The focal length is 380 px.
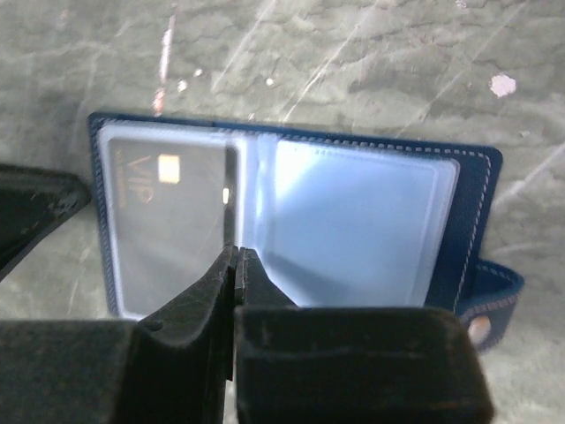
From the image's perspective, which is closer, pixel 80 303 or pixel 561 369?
pixel 561 369

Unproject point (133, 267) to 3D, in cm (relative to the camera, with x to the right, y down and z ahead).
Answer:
(-7.3, 2.7, 18.3)

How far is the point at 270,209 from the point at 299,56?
5.9cm

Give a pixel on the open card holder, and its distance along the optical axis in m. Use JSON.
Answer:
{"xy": [355, 216], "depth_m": 0.149}

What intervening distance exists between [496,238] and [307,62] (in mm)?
92

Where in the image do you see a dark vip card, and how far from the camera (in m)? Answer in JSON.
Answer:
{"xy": [169, 212], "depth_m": 0.167}

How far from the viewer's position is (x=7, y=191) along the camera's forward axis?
14.1 centimetres

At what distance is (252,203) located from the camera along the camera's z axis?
0.516 feet

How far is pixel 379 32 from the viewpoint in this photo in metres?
0.128

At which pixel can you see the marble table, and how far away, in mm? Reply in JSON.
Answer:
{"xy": [6, 71], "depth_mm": 165}

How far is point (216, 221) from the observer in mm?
163

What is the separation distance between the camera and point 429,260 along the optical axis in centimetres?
14.8

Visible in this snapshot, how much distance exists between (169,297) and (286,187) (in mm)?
82

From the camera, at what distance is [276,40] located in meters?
0.136

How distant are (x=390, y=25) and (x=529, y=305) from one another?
0.112 metres

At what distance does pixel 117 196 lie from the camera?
17.1cm

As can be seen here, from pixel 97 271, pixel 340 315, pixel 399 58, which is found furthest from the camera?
pixel 97 271

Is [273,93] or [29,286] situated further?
[29,286]

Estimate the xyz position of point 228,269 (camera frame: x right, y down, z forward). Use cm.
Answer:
(-1.7, 1.8, 11.5)

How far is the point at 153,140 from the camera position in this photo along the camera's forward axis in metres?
0.159
